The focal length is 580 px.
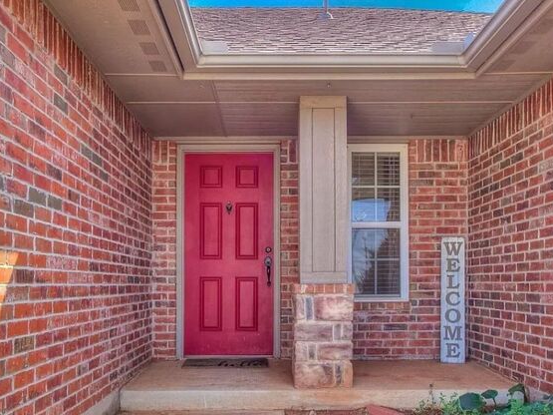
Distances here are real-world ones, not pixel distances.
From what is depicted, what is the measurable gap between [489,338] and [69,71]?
3.96 meters

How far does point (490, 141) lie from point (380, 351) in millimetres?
2239

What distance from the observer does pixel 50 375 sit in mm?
3078

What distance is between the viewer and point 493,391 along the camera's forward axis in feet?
13.2

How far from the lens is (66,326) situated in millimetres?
3304

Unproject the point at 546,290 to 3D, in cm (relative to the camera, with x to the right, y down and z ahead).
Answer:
(189, 58, 400)

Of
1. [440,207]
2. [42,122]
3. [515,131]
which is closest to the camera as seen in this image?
[42,122]

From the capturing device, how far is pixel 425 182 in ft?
18.8

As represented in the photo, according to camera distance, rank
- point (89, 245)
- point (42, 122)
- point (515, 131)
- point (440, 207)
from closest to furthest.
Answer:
point (42, 122) → point (89, 245) → point (515, 131) → point (440, 207)

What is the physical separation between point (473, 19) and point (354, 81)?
1.68m

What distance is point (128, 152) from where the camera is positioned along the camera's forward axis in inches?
190

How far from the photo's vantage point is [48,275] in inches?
120

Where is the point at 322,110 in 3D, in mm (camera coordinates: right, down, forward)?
(362, -766, 4555)

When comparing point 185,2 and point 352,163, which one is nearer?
point 185,2

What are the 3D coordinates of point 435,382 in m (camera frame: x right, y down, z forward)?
(1.25, 1.37, 4.51)

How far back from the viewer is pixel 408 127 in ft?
17.7

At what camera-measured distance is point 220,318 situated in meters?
5.74

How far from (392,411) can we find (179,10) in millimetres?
2966

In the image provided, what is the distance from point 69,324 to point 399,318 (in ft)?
10.9

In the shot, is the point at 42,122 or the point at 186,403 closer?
the point at 42,122

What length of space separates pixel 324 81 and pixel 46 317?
2429 millimetres

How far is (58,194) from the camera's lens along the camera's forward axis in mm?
3246
